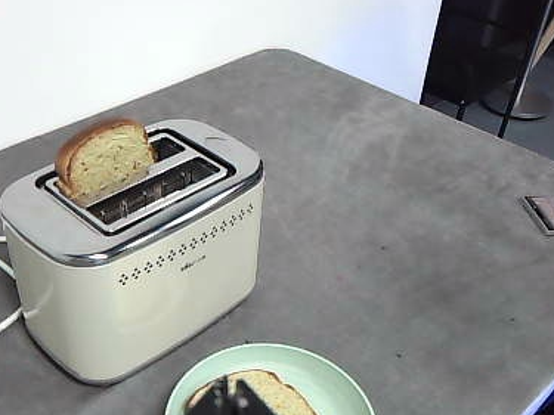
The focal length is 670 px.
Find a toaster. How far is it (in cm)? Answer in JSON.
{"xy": [124, 273], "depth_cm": 58.0}
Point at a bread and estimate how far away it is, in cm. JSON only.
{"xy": [108, 155], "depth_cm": 63.4}
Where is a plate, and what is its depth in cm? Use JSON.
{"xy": [342, 405], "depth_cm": 65.7}
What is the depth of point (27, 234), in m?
0.579
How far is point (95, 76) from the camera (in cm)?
107.8
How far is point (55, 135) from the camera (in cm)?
105.2
